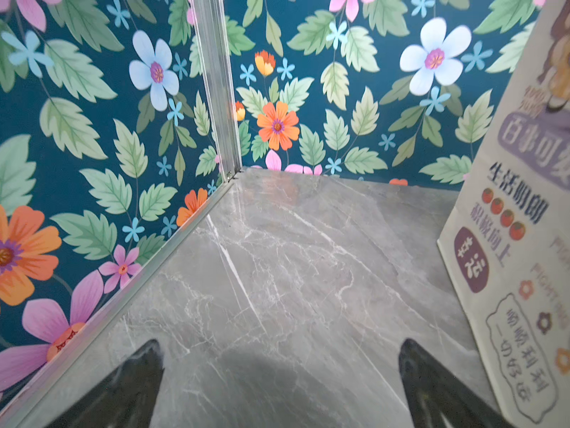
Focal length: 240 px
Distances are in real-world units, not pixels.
As the crow flies, the spot at (x=139, y=402) to the spot at (x=410, y=315) is 22.9 centimetres.
Looking through the camera, the spot at (x=503, y=366) is about 17.3 centimetres away.
Looking through the camera, the spot at (x=457, y=339) is about 21.0 centimetres away.
The direct distance between the spot at (x=418, y=35) and the spot at (x=503, y=366) works out to 38.5 centimetres.
In camera coordinates, the spot at (x=139, y=402) has a depth of 7.9 centimetres.
The camera's distance to the spot at (x=322, y=56) comes out to 39.2 centimetres.
